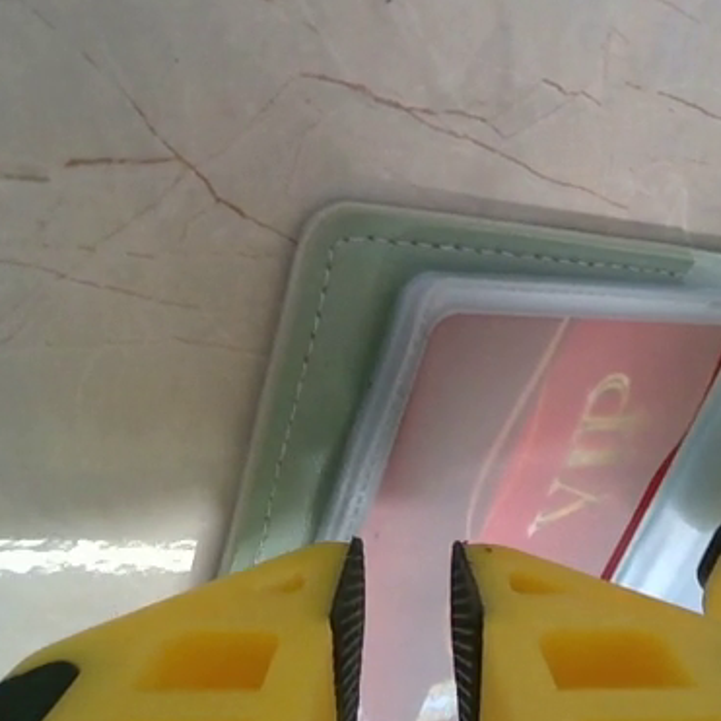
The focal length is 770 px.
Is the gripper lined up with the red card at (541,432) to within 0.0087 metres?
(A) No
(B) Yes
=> A
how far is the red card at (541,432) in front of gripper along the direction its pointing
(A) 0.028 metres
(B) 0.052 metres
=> A
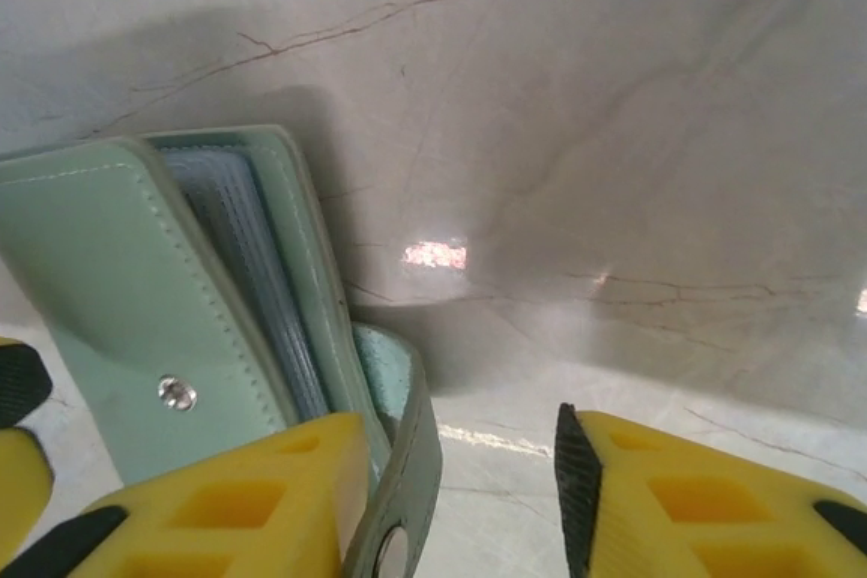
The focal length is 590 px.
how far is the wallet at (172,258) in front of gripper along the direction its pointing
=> 0.016 metres
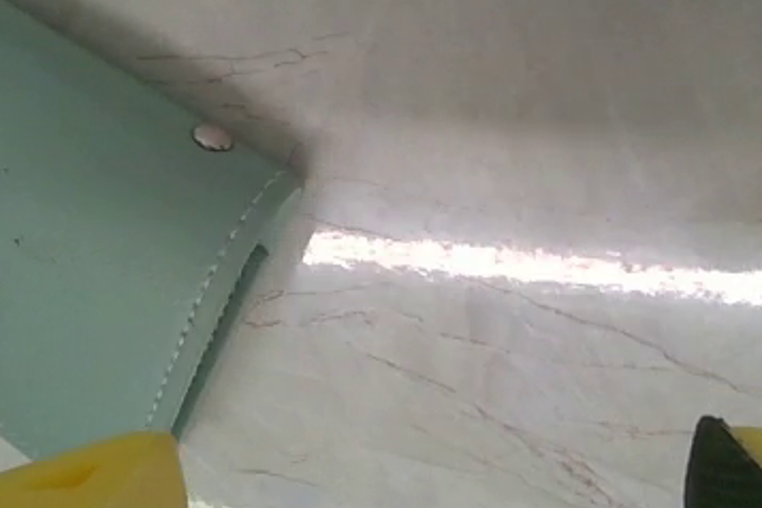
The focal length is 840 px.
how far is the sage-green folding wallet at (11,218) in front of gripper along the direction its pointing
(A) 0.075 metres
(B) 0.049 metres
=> B
